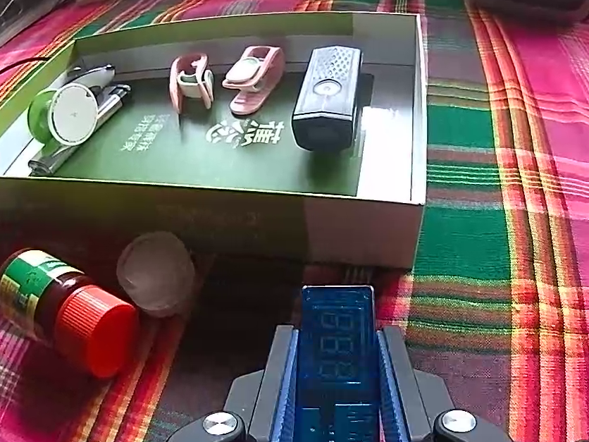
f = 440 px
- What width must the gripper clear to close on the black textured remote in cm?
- 2.7 centimetres
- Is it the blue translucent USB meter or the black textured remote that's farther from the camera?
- The black textured remote
